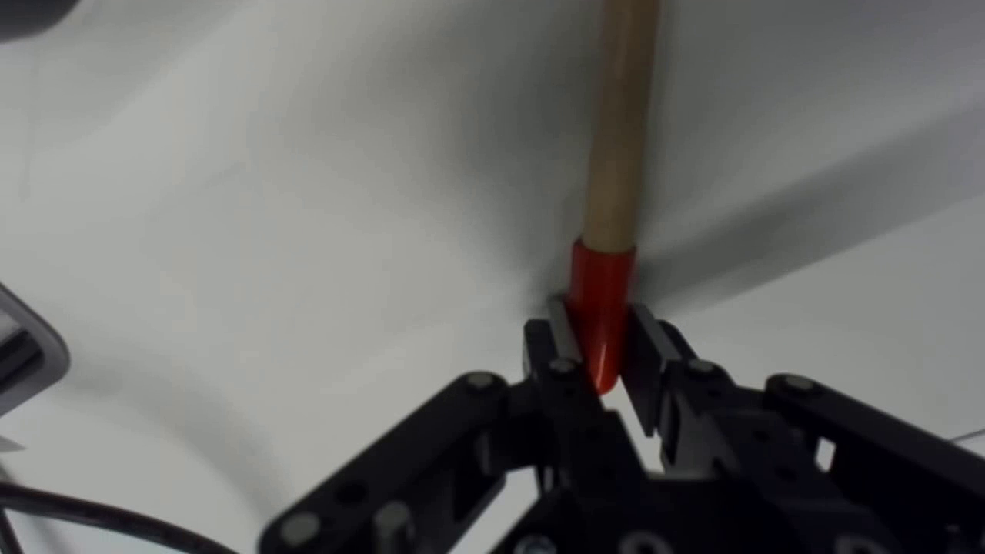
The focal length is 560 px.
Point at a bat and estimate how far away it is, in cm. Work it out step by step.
Pixel: (618, 155)
Endpoints: (586, 192), (641, 198)
Size in the image = √((641 - 586)² + (198 - 192)²) = 55 px
Real size ≈ 1.4 cm
Distance from the camera = focal length · real size / size in the image = 560 · 1.4 / 55 = 14.3 cm
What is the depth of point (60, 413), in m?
0.219
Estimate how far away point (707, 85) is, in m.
0.140
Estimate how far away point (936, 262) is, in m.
0.159
